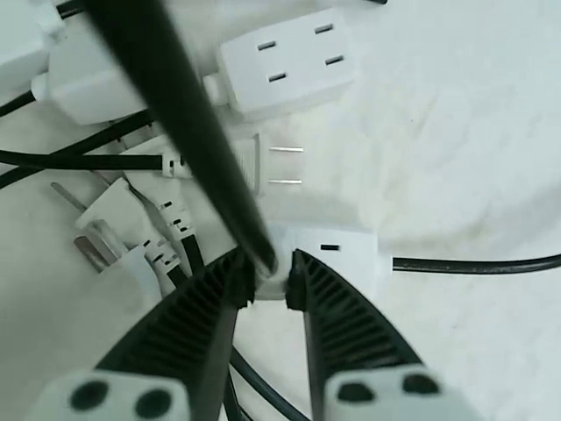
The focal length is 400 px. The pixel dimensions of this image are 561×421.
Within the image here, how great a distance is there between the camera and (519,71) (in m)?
0.173

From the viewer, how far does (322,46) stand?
0.475 ft

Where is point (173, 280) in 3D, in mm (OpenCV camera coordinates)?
(-40, 29, 156)

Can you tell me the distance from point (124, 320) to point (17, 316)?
0.039m

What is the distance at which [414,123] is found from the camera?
168 mm

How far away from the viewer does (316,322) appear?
0.099 metres

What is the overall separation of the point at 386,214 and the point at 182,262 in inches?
3.34

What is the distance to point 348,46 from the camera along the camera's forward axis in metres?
0.146

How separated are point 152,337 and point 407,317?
0.361 feet

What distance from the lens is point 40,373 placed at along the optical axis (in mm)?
150

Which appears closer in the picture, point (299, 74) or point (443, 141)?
point (299, 74)

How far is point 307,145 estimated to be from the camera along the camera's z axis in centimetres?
16.4

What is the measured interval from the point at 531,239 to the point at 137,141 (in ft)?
0.547

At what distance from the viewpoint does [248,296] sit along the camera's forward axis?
12.1 cm

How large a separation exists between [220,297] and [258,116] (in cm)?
7.6

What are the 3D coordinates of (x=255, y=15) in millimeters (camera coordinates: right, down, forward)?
(-8, -80, 169)

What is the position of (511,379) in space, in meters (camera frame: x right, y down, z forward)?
(0.097, 0.072, 0.165)

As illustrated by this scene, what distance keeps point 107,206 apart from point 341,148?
9.6cm

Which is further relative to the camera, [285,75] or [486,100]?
[486,100]

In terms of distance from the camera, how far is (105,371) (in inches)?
3.10
